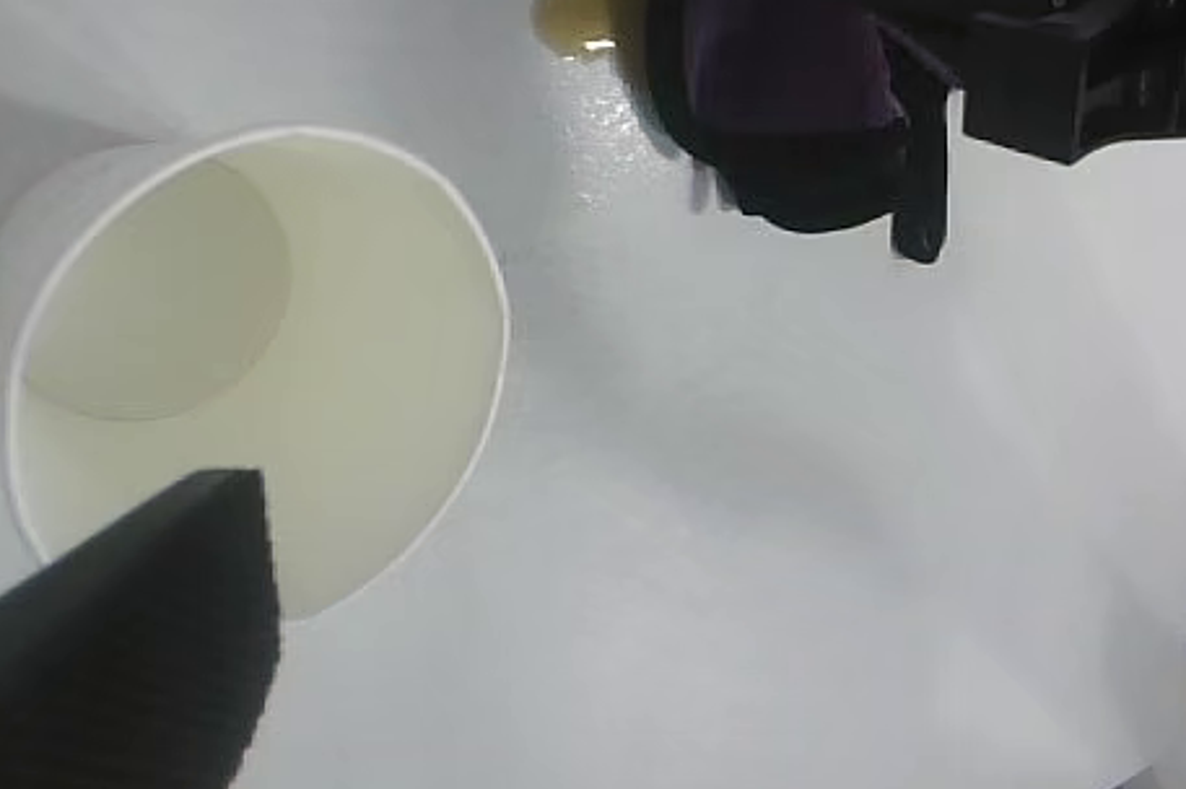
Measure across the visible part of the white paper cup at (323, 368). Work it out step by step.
Real size ≈ 6.9 cm
Edge pixels: (1, 402), (505, 349)
Size in pixels = √((505 - 1)² + (402 - 349)²) = 507 px
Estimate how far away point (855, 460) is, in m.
0.357
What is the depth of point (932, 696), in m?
0.394
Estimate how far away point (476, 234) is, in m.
0.199
